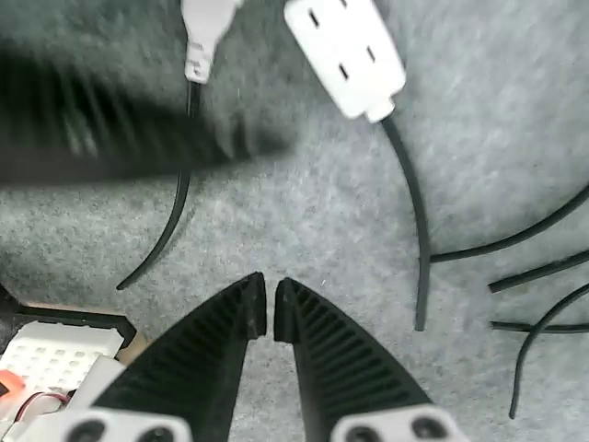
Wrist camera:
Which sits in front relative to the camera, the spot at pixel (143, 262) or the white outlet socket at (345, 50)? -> the white outlet socket at (345, 50)
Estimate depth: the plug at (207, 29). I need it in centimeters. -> 17.2 centimeters
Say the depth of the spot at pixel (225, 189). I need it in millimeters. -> 205 millimeters
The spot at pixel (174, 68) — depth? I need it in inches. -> 7.1 inches
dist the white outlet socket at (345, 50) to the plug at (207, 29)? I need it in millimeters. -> 59 millimeters
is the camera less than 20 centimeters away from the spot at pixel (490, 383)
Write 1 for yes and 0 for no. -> 0
